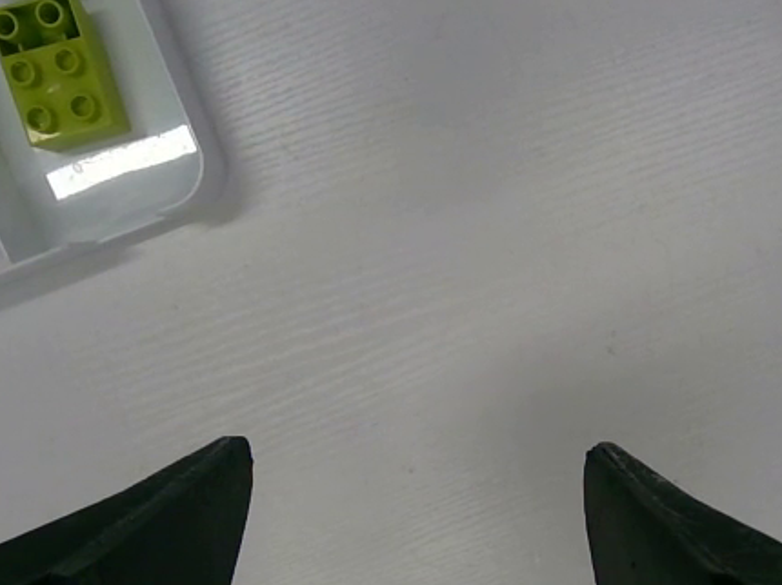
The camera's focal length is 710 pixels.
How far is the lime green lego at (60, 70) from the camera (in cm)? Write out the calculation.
Actual span ≈ 3.5 cm
Edge pixels: (9, 88), (105, 55)
Span in the image = √((105 - 9)² + (88 - 55)²) = 102 px
Distance from the camera = focal length · actual span / span in the image = 710 · 3.5 / 102 = 24.4 cm
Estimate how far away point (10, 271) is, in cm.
26.0
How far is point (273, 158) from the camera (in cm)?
28.0
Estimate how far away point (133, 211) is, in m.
0.279
